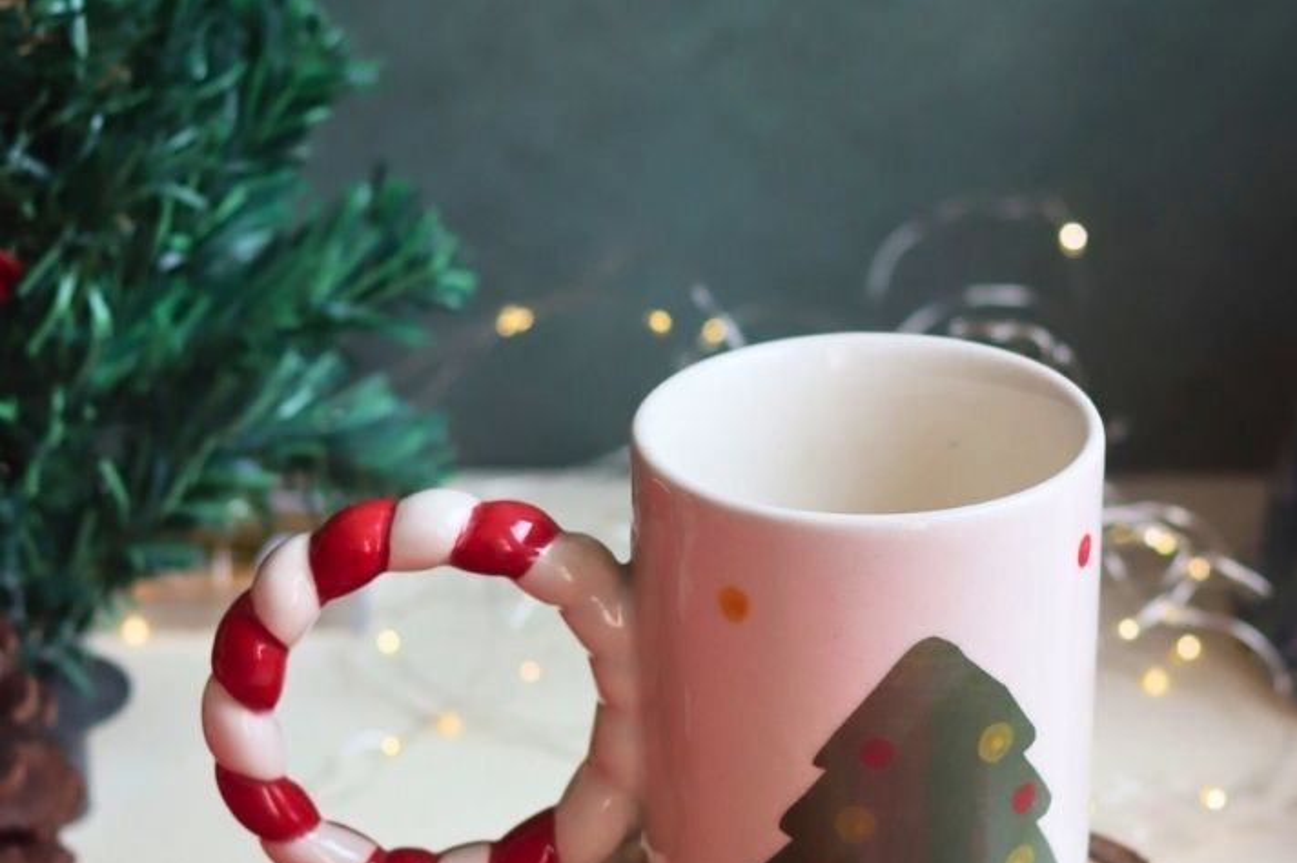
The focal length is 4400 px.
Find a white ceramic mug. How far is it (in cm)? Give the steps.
Location: (778, 694)
Edge pixels: (212, 740), (1093, 663)
Span in pixels = sqrt((1093 - 212)**2 + (740 - 663)**2) = 884 px
Real span ~ 12.5 cm
Depth = focal length * real span / span in pixels = 4400 * 12.5 / 884 = 62.2 cm
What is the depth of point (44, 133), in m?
0.72
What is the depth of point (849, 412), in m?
0.65
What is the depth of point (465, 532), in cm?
61.5
